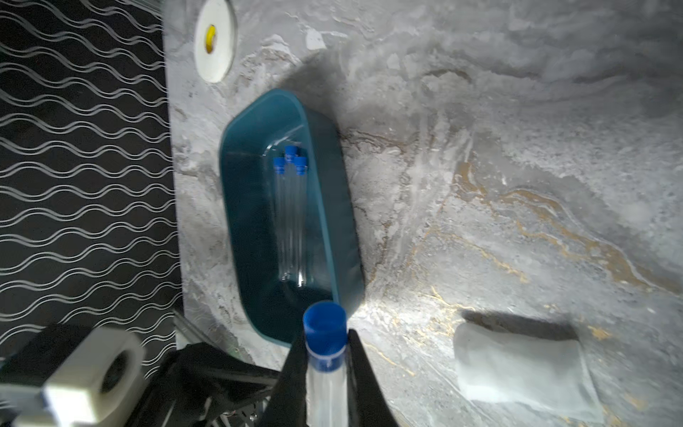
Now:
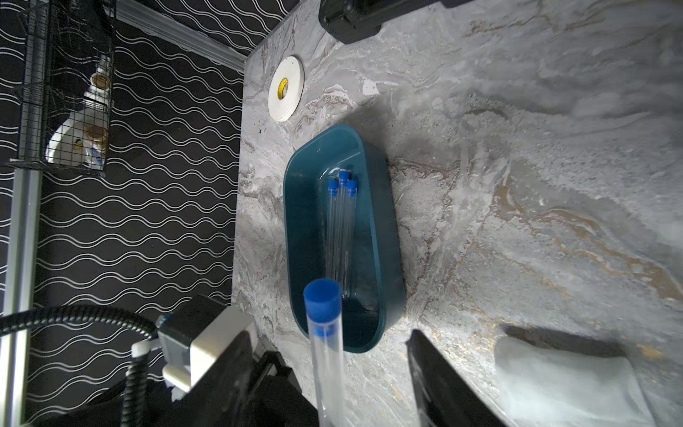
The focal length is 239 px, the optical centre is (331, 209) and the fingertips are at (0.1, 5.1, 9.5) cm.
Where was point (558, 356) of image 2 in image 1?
[513, 339]
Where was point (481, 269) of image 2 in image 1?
[440, 254]
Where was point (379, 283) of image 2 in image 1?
[332, 274]
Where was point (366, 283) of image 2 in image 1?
[322, 270]
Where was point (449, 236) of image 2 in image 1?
[407, 218]
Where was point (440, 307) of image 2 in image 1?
[399, 293]
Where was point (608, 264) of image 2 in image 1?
[567, 247]
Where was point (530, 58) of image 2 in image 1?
[499, 4]
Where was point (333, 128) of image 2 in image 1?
[271, 94]
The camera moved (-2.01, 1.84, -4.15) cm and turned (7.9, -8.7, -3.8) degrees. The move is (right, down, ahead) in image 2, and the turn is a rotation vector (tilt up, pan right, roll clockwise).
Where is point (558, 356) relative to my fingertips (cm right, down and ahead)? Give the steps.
Same point in image 1: (513, 339)
Lens distortion: small
Without the rotation = (513, 339) rotated by (-7.9, 8.7, 3.8) degrees = (590, 428)
Parallax in y = 428 - 356 = 72 px
Pixels from centre = 428 - 209 = 219 px
Depth = (focal length * move down - pixels from centre * move ahead) / parallax = (239 * 1.84 - 219 * (-4.15)) / 72 = (439.76 - (-908.85)) / 72 = 1348.61 / 72 = 18.7 cm
Right of the camera: about 17.8 cm
Down from the camera: about 10.7 cm
Offset = (right, down, depth) - fingertips = (17.8, 10.7, 18.7) - (0.1, 5.1, 9.5) = (17.7, 5.6, 9.2) cm
Is that point where the fingertips would close? no
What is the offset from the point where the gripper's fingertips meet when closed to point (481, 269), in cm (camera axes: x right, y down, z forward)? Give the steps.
Same point in image 1: (440, 254)
Lens distortion: small
Without the rotation = (440, 254) rotated by (-7.9, 8.7, 3.8) degrees = (488, 305)
Parallax in y = 305 - 269 = 36 px
Pixels from centre = 305 - 209 = 96 px
Depth = (focal length * move down - pixels from centre * move ahead) / parallax = (239 * 1.84 - 96 * (-4.15)) / 36 = (439.76 - (-398.4)) / 36 = 838.16 / 36 = 23.3 cm
Right of the camera: about 14.7 cm
Down from the camera: about 5.5 cm
Offset = (right, down, depth) - fingertips = (14.7, 5.5, 23.3) - (0.1, 5.1, 9.5) = (14.6, 0.4, 13.8) cm
Is that point where the fingertips would close? no
